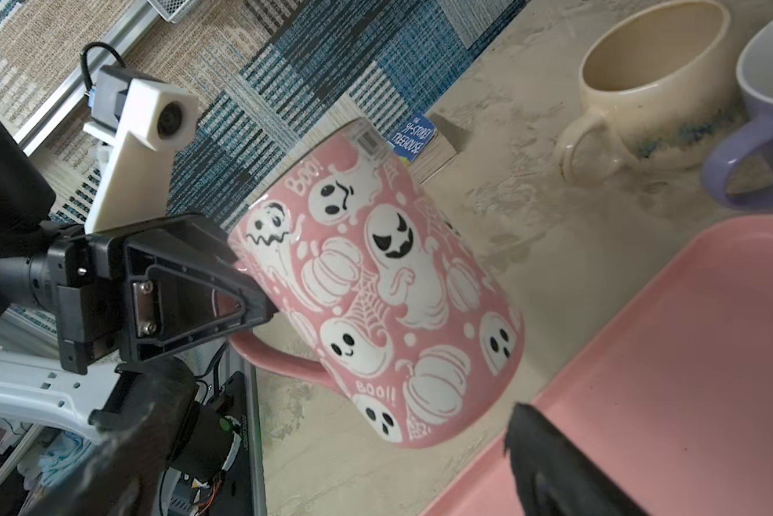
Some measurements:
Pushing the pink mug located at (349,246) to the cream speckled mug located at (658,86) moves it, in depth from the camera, farther
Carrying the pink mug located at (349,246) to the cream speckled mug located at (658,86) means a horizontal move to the right in the frame.
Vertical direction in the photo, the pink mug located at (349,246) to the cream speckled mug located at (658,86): up.
